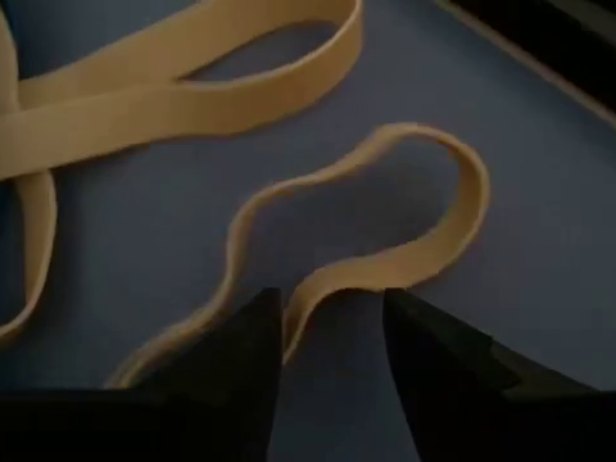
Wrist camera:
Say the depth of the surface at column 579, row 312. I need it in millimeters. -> Approximately 117 millimeters
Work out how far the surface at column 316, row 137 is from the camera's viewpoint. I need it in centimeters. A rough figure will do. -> Approximately 13 centimeters
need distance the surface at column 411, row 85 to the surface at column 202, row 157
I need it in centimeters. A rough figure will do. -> Approximately 7 centimeters
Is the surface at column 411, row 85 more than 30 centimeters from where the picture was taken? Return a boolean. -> False
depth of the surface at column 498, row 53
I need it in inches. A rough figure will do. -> Approximately 5 inches
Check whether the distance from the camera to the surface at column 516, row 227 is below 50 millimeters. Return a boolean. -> False
